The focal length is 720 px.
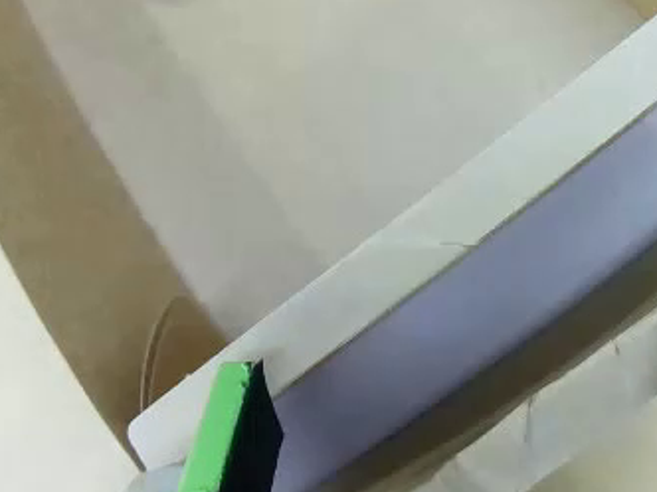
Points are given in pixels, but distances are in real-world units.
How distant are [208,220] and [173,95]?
49mm

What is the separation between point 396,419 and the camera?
9.50 inches

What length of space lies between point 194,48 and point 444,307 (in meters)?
0.131

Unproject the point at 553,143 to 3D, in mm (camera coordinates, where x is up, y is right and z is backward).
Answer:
(21, 45, -139)

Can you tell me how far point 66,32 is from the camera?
0.898 ft

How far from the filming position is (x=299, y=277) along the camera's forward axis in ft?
0.820

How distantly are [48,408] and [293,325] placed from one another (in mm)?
77

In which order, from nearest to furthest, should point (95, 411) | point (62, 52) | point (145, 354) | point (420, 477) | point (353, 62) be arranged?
point (420, 477), point (95, 411), point (145, 354), point (353, 62), point (62, 52)

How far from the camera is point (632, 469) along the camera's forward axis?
221mm

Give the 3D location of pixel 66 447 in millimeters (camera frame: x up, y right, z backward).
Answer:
(-54, -71, -179)

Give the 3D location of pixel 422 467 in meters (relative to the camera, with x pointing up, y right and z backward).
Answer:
(-0.049, 0.020, -0.153)

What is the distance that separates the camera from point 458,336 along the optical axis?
23.6 cm

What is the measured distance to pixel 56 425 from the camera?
0.589ft

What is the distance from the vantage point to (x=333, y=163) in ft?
0.804

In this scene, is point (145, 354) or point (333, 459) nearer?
point (145, 354)

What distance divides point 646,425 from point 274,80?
17.6 cm

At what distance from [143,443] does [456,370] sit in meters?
0.111

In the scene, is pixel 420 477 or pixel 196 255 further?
pixel 196 255

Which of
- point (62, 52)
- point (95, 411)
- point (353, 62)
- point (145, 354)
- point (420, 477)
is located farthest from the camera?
point (62, 52)

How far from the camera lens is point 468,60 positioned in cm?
23.1

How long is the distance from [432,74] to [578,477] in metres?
0.147

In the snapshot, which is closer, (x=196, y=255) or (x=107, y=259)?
(x=107, y=259)

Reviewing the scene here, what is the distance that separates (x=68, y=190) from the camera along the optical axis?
0.234m
